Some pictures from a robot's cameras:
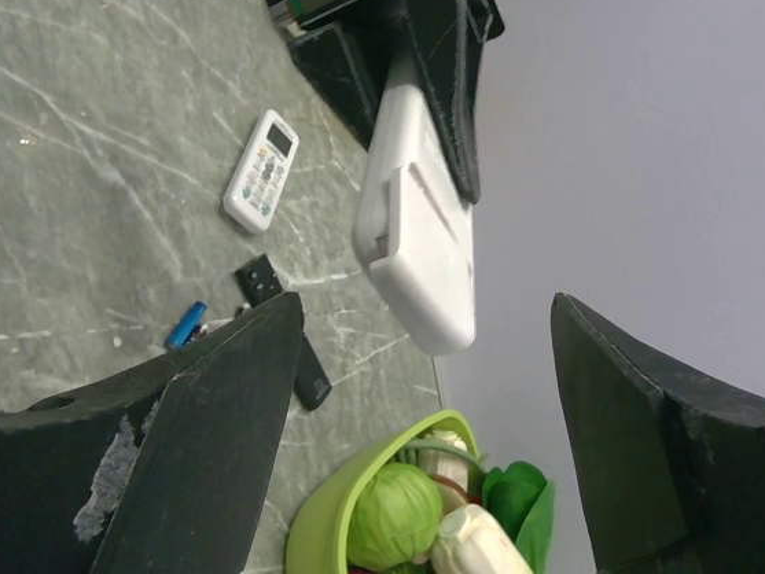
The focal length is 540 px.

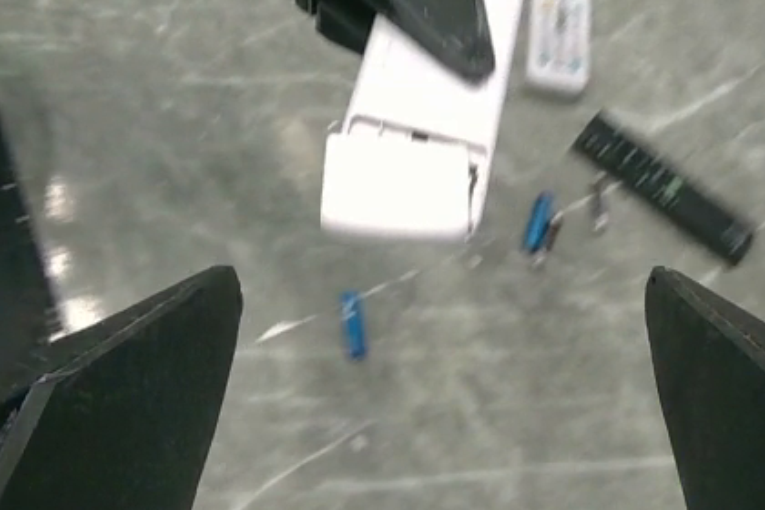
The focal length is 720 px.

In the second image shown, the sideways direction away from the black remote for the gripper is left.
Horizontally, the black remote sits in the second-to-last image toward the left.
